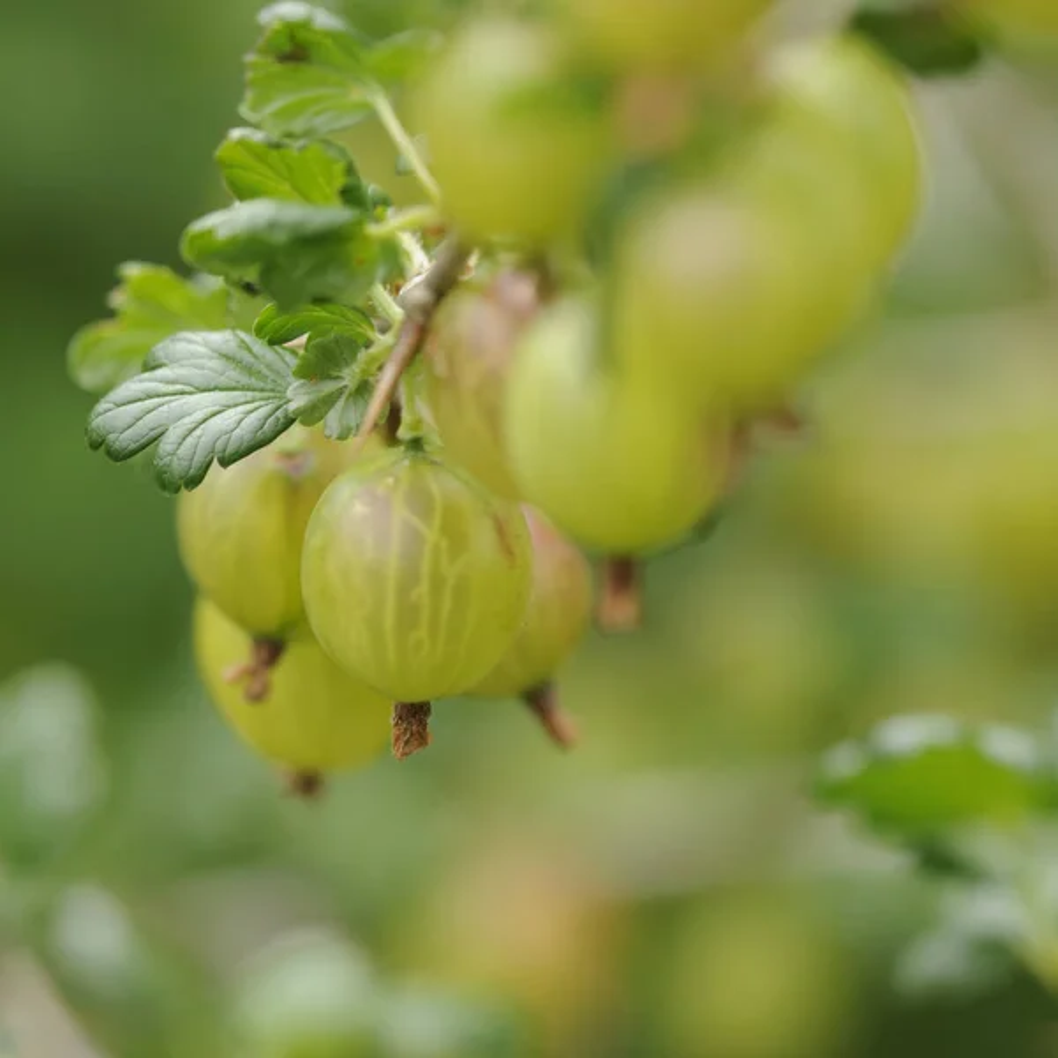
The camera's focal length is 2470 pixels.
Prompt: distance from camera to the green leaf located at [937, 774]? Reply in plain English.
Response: Its depth is about 26.3 centimeters.

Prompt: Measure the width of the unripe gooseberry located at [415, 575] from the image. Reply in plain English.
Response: The unripe gooseberry located at [415, 575]: about 1.7 centimeters.

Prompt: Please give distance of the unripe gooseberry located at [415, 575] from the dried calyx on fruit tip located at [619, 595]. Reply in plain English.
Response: Around 2.3 centimeters, point to point.

